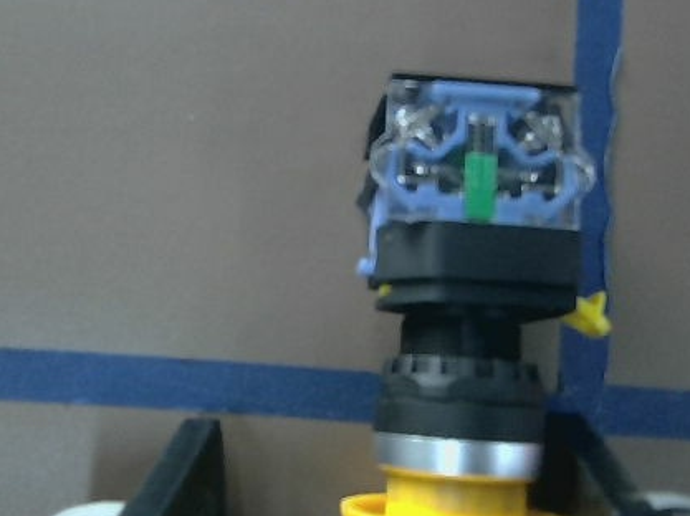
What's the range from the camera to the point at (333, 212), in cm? Looks like 15.4cm.
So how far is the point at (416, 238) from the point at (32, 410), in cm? The distance is about 8.0cm.
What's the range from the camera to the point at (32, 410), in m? I'd estimate 0.145m.
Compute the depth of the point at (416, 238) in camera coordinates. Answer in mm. Looks like 127mm.
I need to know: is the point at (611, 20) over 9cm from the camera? yes
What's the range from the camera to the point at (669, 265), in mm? Depth: 158mm.
